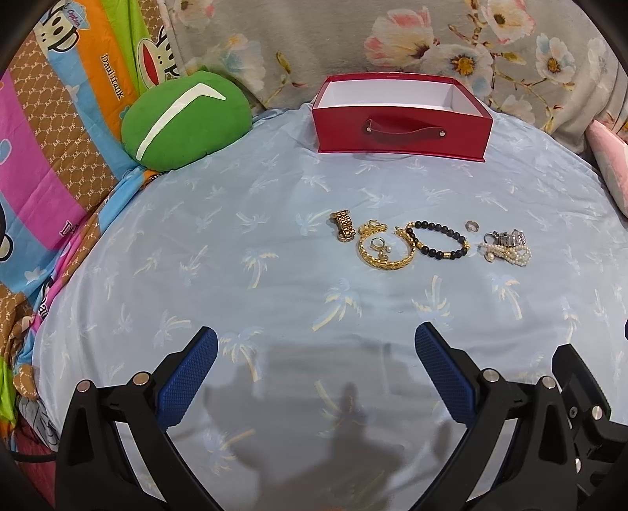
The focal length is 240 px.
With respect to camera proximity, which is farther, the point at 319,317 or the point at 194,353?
the point at 319,317

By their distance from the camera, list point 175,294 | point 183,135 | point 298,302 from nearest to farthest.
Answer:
point 298,302 → point 175,294 → point 183,135

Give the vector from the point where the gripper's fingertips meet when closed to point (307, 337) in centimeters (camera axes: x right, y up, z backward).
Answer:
(-0.5, -3.3, -6.1)

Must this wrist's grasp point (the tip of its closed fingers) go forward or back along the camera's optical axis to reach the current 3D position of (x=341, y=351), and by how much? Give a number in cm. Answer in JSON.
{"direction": "forward", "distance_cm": 4.9}

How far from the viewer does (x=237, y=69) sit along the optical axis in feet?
1.632

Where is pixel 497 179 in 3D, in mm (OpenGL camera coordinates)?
(317, 130, -313)

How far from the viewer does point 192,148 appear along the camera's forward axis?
0.493 meters

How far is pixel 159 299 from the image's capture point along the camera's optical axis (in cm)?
23.7

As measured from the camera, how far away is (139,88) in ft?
1.404

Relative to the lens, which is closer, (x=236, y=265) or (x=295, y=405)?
(x=295, y=405)

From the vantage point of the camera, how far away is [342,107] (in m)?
0.346

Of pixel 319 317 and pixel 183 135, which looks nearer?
pixel 319 317

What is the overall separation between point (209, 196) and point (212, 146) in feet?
0.780

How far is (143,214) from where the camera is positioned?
0.378 metres

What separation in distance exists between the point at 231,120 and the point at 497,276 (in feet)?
2.097

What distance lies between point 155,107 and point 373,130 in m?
0.535

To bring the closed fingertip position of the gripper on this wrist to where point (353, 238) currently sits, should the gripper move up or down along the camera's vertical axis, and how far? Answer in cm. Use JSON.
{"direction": "up", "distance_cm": 5.2}

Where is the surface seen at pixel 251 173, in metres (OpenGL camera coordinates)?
(-0.113, 0.146, -0.405)

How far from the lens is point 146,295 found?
24.4 centimetres

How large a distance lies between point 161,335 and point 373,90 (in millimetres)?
653

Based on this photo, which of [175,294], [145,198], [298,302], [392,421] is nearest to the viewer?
[392,421]

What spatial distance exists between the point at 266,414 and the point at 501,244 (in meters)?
0.291

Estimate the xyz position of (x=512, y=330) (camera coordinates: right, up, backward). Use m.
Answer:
(0.181, -0.069, -0.157)

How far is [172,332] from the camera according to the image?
0.206 m

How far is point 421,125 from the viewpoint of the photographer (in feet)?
1.103

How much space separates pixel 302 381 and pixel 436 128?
0.410 metres

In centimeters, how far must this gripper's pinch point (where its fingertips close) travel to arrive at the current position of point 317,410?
8.0
